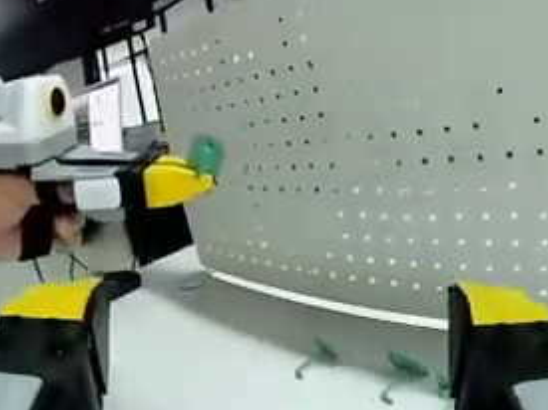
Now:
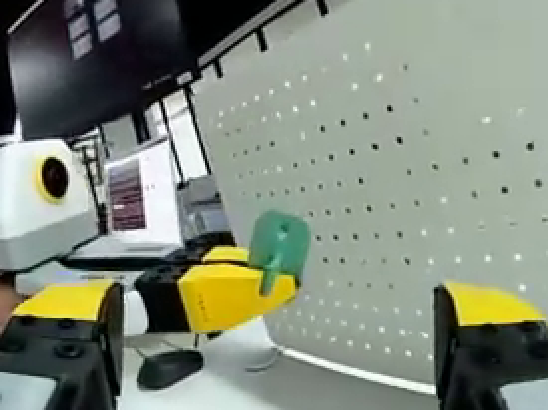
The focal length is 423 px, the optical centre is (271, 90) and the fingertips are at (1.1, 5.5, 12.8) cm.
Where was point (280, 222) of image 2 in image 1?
[207, 140]
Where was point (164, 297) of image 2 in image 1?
[133, 182]
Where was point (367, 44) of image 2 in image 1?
[314, 14]
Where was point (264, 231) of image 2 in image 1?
[196, 146]
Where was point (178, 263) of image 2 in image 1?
[140, 163]
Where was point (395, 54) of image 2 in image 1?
[340, 27]
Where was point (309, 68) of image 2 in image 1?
[258, 33]
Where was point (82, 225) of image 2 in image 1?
[70, 136]
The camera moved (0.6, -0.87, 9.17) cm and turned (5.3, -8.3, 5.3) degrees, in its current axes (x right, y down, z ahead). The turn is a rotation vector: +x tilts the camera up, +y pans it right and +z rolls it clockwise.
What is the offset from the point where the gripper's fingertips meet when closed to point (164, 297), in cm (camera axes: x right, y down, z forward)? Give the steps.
In image 1: (133, 182)
Lens distortion: too large to triangulate
Depth ≈ 15.9 cm
Right of the camera ≈ -4.5 cm
Down from the camera ≈ 8.8 cm
From the fingertips = (right, down, depth) − fingertips = (-4.5, 8.8, 15.9) − (1.1, 5.5, 12.8) = (-5.6, 3.3, 3.1) cm
Between the fingers? no
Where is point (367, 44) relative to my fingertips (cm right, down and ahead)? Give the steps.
In image 1: (314, 14)
Lens distortion: too large to triangulate
Depth ≈ 32.6 cm
Right of the camera ≈ 7.6 cm
Down from the camera ≈ -3.6 cm
From the fingertips = (right, down, depth) − fingertips = (7.6, -3.6, 32.6) − (1.1, 5.5, 12.8) = (6.5, -9.1, 19.8) cm
Between the fingers? no
